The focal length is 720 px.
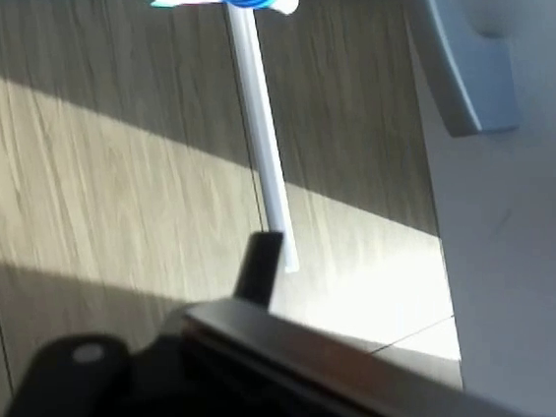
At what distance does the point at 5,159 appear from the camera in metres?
2.15

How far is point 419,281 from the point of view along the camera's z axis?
273.4 centimetres

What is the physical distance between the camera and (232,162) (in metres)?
2.57

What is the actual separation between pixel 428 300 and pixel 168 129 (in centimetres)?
117.2

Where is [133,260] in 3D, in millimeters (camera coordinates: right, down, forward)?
(-459, 162, 2385)

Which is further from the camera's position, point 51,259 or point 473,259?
point 51,259

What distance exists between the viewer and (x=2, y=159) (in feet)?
7.05

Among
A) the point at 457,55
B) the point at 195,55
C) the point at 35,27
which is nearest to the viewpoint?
the point at 457,55

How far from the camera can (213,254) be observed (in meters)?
2.56

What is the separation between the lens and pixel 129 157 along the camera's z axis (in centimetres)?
236.5

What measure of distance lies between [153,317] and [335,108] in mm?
929

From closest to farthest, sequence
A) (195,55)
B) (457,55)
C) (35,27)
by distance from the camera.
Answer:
(457,55) < (35,27) < (195,55)

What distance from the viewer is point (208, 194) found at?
2535mm

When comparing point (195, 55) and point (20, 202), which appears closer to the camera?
point (20, 202)

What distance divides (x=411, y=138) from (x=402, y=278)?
0.53 m

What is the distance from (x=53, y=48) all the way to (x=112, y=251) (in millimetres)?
648

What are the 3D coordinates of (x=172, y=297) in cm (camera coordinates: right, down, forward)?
(-34.8, 29.5, 248.7)

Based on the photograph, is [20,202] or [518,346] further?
[20,202]

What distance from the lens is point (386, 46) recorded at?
259.3 cm

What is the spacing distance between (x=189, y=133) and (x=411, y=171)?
83.8 cm

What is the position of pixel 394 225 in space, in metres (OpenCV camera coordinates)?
(0.432, 0.063, 2.660)

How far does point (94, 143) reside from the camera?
90.18 inches

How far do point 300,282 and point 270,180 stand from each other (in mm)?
1713
